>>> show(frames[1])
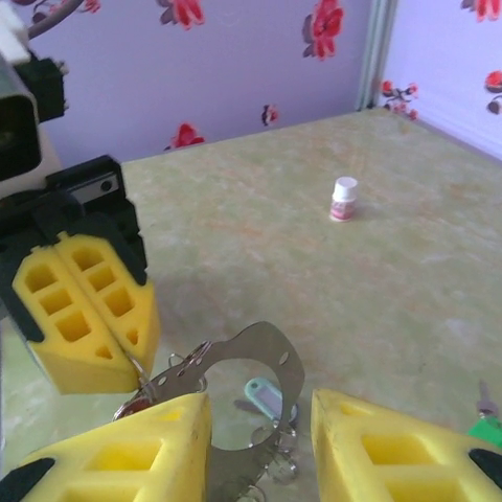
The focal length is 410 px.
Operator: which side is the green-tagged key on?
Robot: right
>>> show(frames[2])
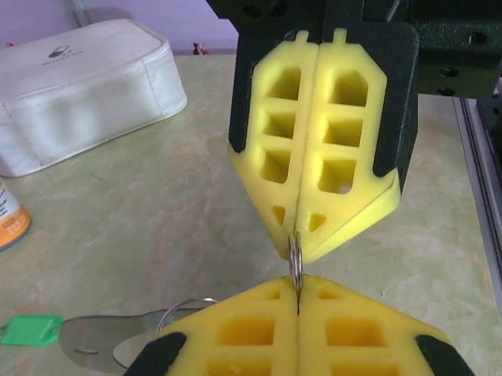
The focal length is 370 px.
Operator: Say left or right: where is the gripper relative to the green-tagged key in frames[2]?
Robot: right
